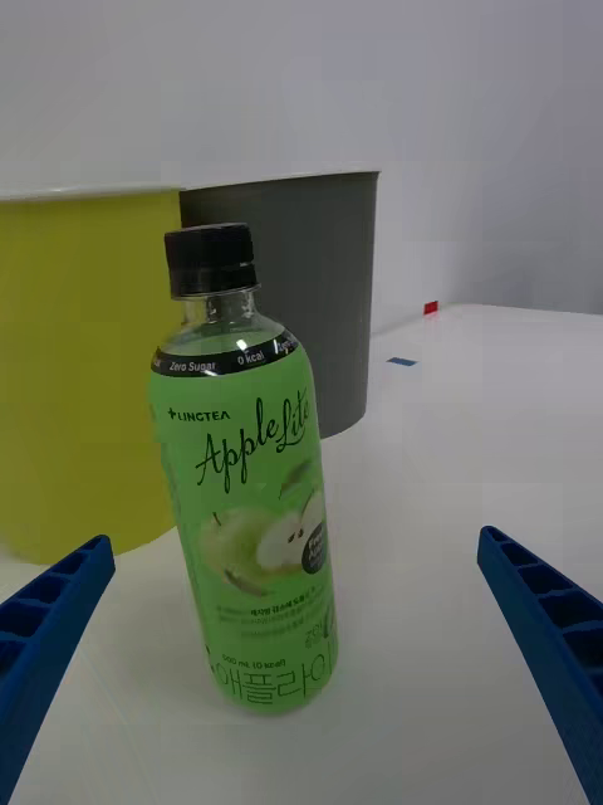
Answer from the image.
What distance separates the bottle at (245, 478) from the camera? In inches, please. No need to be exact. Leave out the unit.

7

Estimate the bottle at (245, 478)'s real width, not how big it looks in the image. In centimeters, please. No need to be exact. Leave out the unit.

6

